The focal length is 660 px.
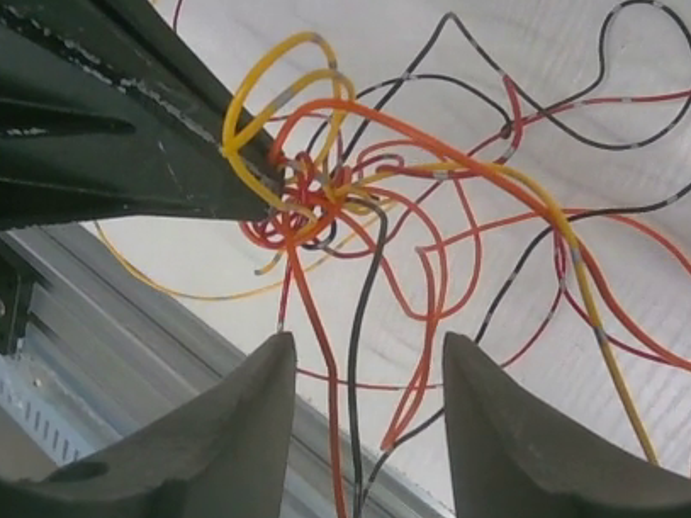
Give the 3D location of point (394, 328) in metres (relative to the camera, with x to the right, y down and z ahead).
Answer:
(0.021, 0.030, 0.281)

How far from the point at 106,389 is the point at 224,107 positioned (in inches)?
12.60

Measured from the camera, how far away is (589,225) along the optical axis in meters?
0.230

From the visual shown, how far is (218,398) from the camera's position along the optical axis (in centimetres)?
10.3

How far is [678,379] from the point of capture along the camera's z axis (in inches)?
8.65

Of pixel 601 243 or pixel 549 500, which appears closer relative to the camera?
pixel 549 500

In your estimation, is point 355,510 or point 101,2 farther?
point 355,510

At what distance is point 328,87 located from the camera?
28.5 cm

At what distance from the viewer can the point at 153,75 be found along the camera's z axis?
119 mm

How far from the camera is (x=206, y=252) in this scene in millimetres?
338

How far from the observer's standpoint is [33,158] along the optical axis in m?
0.124

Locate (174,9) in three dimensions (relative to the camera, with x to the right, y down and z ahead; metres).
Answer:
(-0.084, -0.122, 0.328)

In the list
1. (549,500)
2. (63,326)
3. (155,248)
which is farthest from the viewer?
(63,326)

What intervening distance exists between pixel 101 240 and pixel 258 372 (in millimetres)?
300

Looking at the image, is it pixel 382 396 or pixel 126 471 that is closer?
pixel 126 471

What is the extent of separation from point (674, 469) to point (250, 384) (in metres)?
0.183

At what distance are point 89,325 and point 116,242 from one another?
0.063 metres

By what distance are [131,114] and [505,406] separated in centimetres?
8.3

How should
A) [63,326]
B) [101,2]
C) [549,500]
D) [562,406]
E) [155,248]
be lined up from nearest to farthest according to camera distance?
[549,500] → [101,2] → [562,406] → [155,248] → [63,326]

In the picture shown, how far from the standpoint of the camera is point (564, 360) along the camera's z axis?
0.241m

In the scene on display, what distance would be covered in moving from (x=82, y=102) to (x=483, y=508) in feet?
0.316

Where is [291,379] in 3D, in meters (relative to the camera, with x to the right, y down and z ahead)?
(-0.011, 0.025, 0.136)

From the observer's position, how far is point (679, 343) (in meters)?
0.218
